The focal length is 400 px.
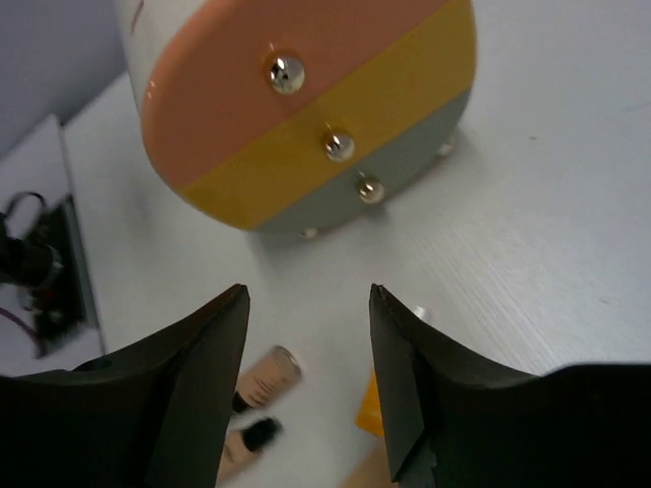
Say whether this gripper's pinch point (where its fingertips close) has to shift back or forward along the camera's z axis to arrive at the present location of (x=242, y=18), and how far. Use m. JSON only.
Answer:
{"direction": "forward", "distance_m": 0.036}

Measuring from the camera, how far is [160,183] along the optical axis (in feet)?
1.775

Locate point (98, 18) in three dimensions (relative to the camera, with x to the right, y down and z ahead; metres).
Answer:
(-0.358, -0.364, 0.618)

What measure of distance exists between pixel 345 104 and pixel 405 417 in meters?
0.214

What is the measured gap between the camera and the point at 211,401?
0.342ft

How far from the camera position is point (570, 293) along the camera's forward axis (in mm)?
312

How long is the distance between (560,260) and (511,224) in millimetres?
49

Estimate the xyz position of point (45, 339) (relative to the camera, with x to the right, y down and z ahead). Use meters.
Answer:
(-0.385, 0.122, 0.540)

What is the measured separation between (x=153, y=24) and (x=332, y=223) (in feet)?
0.731

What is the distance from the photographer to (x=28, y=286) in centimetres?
54.1

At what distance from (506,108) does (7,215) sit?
764 millimetres

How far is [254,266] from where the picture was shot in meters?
0.441

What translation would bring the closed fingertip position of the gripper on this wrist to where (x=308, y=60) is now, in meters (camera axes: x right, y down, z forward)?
(-0.003, -0.122, 0.070)

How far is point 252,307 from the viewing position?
427mm

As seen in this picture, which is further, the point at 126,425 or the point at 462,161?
the point at 462,161

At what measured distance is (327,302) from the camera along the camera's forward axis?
0.394 metres

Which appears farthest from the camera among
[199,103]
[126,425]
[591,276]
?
[591,276]

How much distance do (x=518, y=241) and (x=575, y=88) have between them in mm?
150

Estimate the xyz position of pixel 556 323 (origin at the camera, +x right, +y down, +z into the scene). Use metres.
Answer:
(0.181, 0.058, 0.310)

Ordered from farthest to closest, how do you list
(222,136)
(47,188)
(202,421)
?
(47,188), (222,136), (202,421)

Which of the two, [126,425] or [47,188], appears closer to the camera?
[126,425]

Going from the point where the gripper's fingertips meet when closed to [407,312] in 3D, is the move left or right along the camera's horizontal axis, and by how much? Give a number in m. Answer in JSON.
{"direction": "right", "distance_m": 0.029}

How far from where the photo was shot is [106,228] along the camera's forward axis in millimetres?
562

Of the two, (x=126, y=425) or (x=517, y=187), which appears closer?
(x=126, y=425)

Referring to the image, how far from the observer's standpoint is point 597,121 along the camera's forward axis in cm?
33.8

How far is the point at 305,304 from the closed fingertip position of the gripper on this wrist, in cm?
25.7

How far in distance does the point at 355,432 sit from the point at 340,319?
10.1 centimetres
